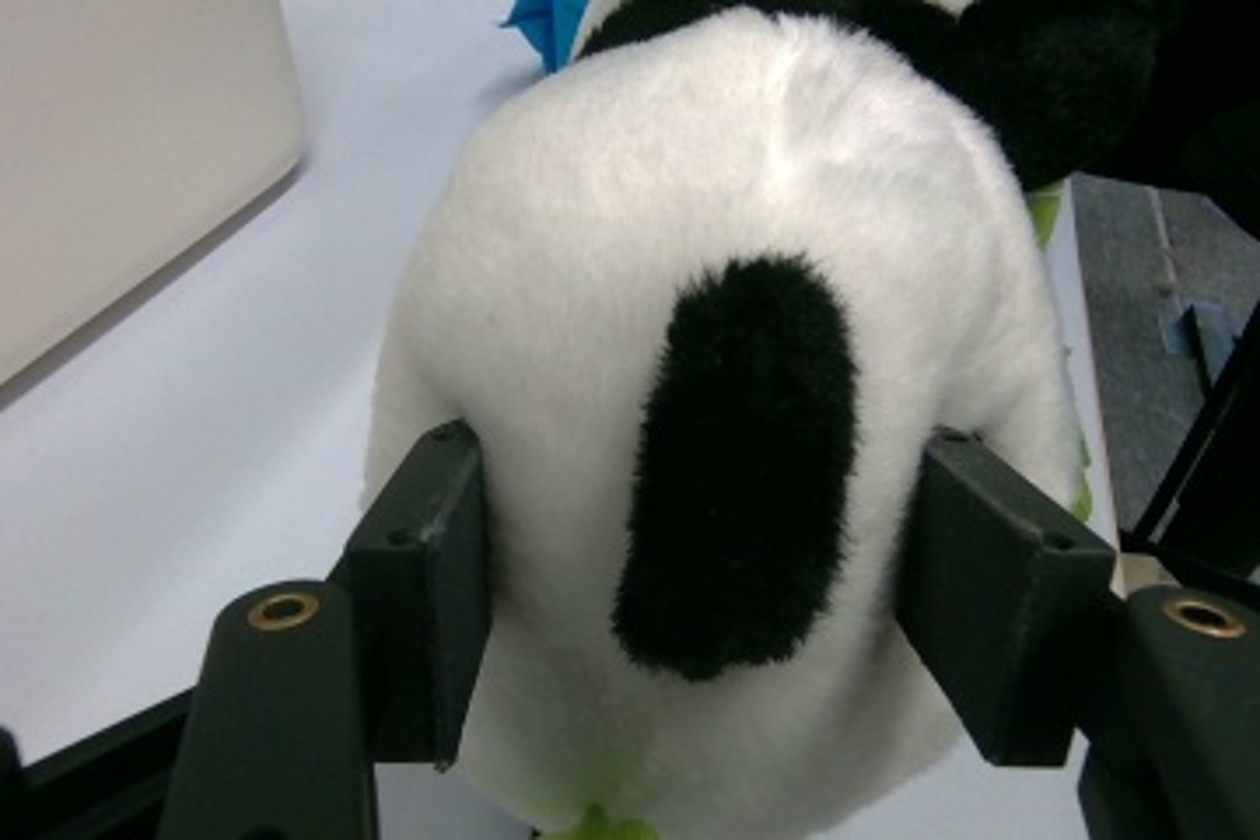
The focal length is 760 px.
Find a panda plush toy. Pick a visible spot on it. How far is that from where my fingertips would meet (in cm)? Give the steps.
Where the fingertips would meet: pixel (687, 470), depth ~ 11.4 cm
Panda plush toy: pixel (722, 292), depth ~ 7.7 cm
Forward = object depth - fingertip depth = 7.7 - 11.4 = -3.7 cm
Right of the fingertips ~ 0.1 cm
Down from the fingertips ~ -2.0 cm
Distance = sqrt(forward**2 + right**2 + down**2) = sqrt((-3.7)**2 + 0.1**2 + (-2.0)**2) = 4.2 cm
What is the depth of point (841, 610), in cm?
8.7
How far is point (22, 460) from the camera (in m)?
0.22
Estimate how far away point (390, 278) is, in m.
0.28
